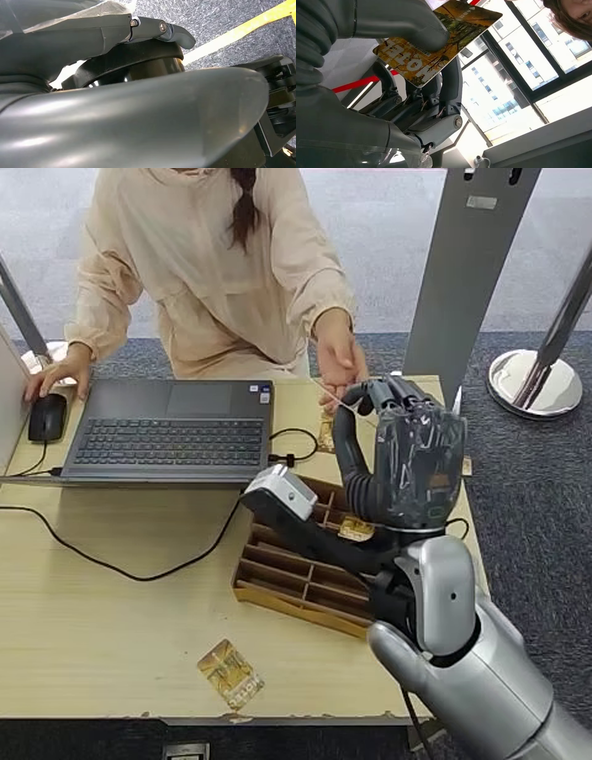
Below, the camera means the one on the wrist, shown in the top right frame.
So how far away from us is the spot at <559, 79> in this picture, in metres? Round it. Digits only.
3.1
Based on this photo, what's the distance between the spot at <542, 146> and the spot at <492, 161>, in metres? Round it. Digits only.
1.1
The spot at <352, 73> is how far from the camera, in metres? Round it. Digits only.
3.1
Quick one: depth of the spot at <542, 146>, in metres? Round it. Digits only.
3.1
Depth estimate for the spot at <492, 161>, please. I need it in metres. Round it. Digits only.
3.7
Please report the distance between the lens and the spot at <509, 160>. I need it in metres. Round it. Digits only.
3.4
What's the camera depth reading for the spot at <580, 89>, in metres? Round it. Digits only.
3.2
